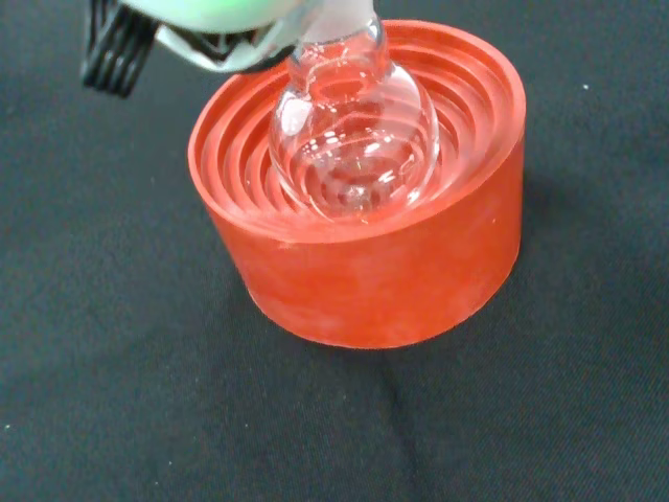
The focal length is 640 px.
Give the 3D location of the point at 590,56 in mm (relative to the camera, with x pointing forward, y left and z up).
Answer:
(256, -100, 78)

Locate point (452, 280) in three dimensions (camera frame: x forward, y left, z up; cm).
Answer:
(17.0, -3.1, -0.8)

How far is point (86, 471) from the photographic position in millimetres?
178

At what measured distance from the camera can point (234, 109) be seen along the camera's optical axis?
19.8 centimetres

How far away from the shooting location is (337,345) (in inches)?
7.39

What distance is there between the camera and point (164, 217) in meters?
0.241

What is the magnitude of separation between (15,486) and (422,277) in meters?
0.127

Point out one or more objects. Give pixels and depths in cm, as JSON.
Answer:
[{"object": "stand", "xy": [387, 283], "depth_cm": 16.2}, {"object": "flask", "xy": [354, 130], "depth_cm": 17.1}]

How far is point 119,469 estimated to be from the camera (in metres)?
0.176

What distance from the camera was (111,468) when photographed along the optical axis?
0.580ft

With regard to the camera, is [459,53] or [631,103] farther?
[631,103]

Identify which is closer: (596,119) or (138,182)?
(596,119)

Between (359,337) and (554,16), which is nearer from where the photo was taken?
(359,337)

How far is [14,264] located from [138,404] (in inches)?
3.53

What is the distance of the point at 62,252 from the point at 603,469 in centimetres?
19.3

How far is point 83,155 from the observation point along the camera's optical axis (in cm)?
27.8

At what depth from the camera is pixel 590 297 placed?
0.183m

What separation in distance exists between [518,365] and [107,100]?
0.749 ft
